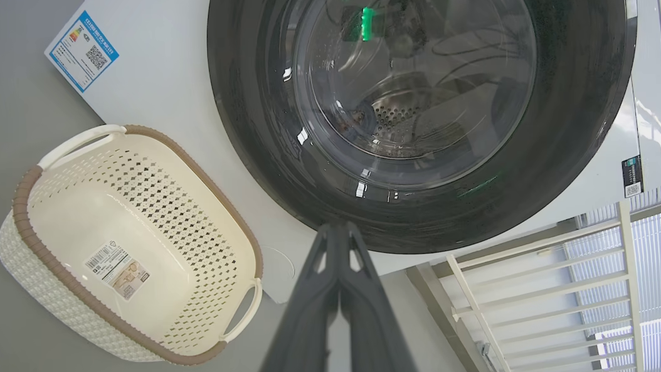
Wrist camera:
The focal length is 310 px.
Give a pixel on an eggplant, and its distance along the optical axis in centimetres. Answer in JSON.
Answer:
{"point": null, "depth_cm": null}
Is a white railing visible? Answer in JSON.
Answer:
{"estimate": true}
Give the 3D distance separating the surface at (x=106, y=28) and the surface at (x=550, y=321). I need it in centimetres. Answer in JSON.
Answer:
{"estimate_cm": 192.2}
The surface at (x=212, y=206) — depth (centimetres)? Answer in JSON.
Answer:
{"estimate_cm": 49.1}
